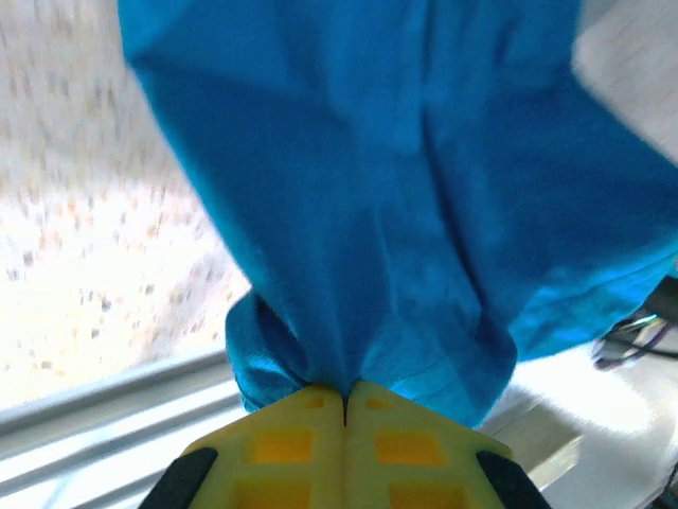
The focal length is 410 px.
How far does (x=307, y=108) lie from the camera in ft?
0.512

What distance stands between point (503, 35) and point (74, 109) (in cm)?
18.5

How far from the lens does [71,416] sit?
169mm

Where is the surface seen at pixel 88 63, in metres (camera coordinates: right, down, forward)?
(-0.080, -0.061, 0.130)

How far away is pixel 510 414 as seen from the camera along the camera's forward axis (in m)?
0.346

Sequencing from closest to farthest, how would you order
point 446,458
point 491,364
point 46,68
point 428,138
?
point 446,458 → point 46,68 → point 491,364 → point 428,138

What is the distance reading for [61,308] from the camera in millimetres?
153

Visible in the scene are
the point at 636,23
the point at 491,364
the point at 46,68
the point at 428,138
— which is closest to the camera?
the point at 46,68

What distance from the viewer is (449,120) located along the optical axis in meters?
0.190

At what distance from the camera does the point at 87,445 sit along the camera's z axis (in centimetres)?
17.7

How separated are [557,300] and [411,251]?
6.3 cm

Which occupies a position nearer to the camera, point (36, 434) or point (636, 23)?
point (36, 434)

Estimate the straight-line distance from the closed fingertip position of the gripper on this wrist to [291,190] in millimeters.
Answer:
75

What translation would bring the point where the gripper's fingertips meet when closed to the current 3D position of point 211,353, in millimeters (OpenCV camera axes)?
(-60, 12, 96)

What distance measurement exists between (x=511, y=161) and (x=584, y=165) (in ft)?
0.103

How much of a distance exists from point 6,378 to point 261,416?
137mm

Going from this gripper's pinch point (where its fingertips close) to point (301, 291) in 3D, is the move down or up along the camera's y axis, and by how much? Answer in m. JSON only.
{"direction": "up", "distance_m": 0.024}

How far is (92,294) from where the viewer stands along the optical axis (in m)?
0.156

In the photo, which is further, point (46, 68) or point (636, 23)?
point (636, 23)

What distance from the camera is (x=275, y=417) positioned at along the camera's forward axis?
0.073m

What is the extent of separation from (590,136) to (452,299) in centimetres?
10.2

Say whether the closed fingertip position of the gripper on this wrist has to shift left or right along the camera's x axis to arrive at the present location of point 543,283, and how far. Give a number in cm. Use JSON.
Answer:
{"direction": "right", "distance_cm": 8.2}

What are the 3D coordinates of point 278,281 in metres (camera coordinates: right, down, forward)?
(-0.018, 0.008, 0.121)

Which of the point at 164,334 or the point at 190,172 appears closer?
the point at 190,172

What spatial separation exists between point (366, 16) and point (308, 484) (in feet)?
0.532

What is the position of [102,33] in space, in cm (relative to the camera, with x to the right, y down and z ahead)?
(-7.5, -7.0, 12.9)

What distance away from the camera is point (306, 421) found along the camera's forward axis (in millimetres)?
71
